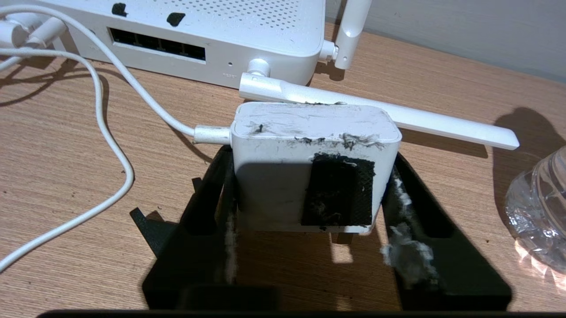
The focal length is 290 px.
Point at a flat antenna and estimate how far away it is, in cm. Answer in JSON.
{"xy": [436, 123], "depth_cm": 15.9}
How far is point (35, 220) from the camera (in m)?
0.118
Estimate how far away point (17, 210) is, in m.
0.119
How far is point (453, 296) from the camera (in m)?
0.062
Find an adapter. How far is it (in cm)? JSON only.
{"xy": [310, 163], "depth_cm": 9.9}
